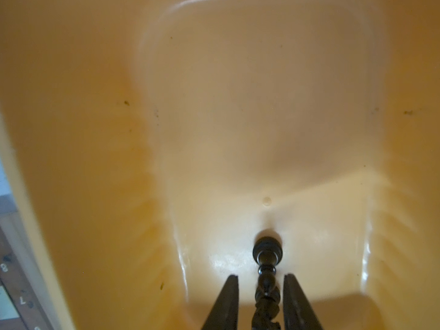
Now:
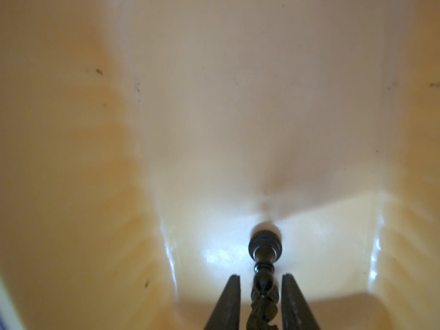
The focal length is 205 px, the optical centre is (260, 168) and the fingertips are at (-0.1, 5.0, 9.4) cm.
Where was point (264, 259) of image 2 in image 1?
[266, 262]
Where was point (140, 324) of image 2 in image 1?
[155, 323]
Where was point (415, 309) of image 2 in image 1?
[401, 305]
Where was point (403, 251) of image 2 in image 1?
[389, 254]
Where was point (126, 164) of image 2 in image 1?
[145, 179]
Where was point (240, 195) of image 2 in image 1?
[244, 206]
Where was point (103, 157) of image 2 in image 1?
[128, 174]
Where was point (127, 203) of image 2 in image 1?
[146, 213]
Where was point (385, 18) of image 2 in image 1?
[367, 56]
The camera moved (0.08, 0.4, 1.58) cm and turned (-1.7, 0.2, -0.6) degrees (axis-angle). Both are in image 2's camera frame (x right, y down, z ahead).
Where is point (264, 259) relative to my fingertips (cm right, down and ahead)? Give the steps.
Match in image 1: (266, 262)
Lens distortion: small
Without the rotation = (266, 262) rotated by (1.7, -0.2, 0.6) degrees = (264, 255)
Shift in y = 255 − 259 = -4 px, too small to triangulate
Depth by eye ≈ 11.8 cm
Right of the camera ≈ 0.2 cm
Down from the camera ≈ 4.9 cm
From the fingertips = (right, down, depth) − fingertips = (0.2, 4.9, 11.8) − (-0.1, 5.0, 9.4) = (0.3, -0.1, 2.4) cm
Would the fingertips close on that exact spot? no
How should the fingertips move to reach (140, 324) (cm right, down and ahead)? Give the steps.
Match in image 1: (155, 323)
Lens distortion: small
Without the rotation = (155, 323) rotated by (1.7, -0.2, 0.6) degrees = (155, 313)
Shift in x = 155 − 140 = 15 px
Pixels from centre = 155 − 260 = -105 px
Depth = (focal length × move right − pixels from centre × move ahead) ÷ shift = (205 × 0.08 − (-105) × 1.58) ÷ 15 = (16.4 − (-165.9)) ÷ 15 = 182.3 ÷ 15 = 12.2 cm
Right of the camera ≈ -7.2 cm
Down from the camera ≈ 8.7 cm
From the fingertips = (right, down, depth) − fingertips = (-7.2, 8.7, 12.2) − (-0.1, 5.0, 9.4) = (-7.1, 3.7, 2.8) cm
Would the fingertips close on that exact spot? no
